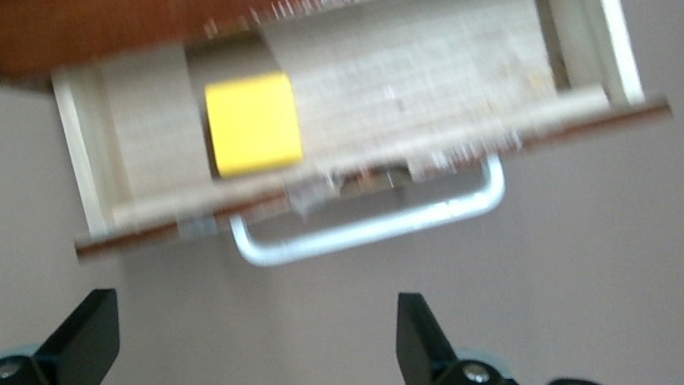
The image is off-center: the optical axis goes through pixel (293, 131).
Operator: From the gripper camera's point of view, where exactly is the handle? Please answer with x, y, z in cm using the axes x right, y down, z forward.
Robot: (15.5, 6.3, 41.4)
